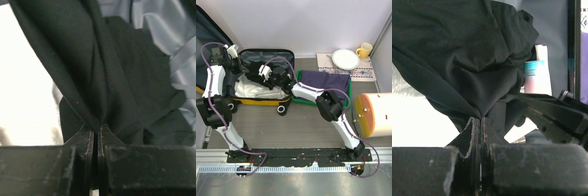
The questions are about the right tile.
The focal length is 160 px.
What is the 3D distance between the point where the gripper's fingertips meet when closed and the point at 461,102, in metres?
0.036

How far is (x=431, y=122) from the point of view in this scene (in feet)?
0.860

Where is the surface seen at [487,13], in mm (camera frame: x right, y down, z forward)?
(-4, -147, 277)

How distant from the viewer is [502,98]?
8.59 inches

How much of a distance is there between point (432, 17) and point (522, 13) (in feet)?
0.681

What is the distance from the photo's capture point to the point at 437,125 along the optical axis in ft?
0.873

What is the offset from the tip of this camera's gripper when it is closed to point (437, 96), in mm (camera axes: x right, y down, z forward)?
(-53, -21, 37)

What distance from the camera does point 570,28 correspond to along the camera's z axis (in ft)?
1.067

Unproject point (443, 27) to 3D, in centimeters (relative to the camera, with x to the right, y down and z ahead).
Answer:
(-7.2, -11.0, 24.7)

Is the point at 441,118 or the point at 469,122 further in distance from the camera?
the point at 441,118

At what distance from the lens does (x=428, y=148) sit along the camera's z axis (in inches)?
1.31

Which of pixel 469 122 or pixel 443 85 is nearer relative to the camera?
pixel 469 122

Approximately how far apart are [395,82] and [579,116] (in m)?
0.256

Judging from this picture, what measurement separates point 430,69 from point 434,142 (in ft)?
0.411

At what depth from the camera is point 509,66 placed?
0.902 feet

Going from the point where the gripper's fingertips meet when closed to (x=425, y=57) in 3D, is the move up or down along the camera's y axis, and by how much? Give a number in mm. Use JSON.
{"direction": "up", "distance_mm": 77}

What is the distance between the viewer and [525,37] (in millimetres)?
297

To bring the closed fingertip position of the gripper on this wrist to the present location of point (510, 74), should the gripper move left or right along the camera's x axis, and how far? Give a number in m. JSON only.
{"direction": "right", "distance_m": 0.041}

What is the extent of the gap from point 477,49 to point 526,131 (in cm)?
19.0

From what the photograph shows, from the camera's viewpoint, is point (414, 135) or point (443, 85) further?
point (414, 135)

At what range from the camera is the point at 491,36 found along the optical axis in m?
0.272

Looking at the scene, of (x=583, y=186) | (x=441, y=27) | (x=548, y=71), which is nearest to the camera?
(x=583, y=186)

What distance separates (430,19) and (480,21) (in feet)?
0.271

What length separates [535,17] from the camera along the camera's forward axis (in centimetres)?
35.9

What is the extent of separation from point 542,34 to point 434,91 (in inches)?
11.03

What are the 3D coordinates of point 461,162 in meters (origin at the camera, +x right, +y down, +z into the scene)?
(-0.008, 0.017, 0.043)

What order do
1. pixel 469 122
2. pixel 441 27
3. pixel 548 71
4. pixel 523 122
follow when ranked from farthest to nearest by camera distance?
pixel 548 71, pixel 523 122, pixel 441 27, pixel 469 122
